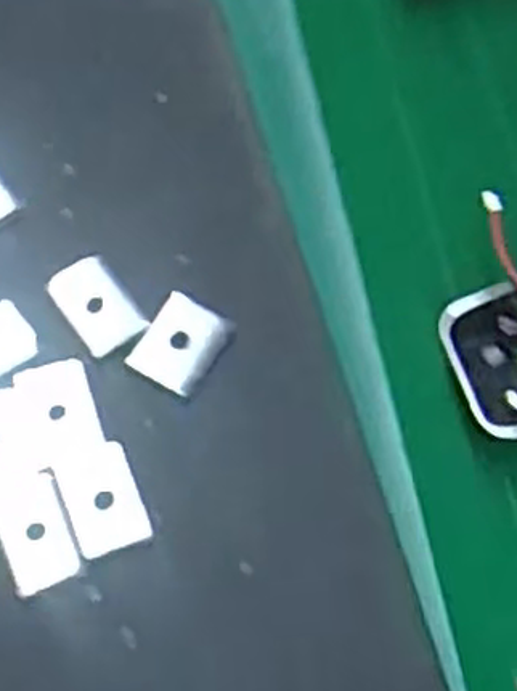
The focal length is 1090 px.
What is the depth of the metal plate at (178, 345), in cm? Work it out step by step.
Endpoints: (207, 307), (155, 382)
Real size ≈ 2.6 cm
Size in pixels = sqrt((207 - 155)^2 + (382 - 307)^2) = 91 px
Distance from the camera = focal length * real size / size in pixels = 1090 * 2.6 / 91 = 31.1 cm
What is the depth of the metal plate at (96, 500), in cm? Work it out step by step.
Endpoints: (83, 449), (119, 550)
Real size ≈ 2.9 cm
Size in pixels = sqrt((119 - 83)^2 + (550 - 449)^2) = 107 px
Distance from the camera = focal length * real size / size in pixels = 1090 * 2.9 / 107 = 29.5 cm
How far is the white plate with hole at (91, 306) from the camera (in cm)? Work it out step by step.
Endpoints: (68, 266), (124, 344)
Real size ≈ 2.8 cm
Size in pixels = sqrt((124 - 68)^2 + (344 - 266)^2) = 96 px
Distance from the camera = focal length * real size / size in pixels = 1090 * 2.8 / 96 = 31.8 cm
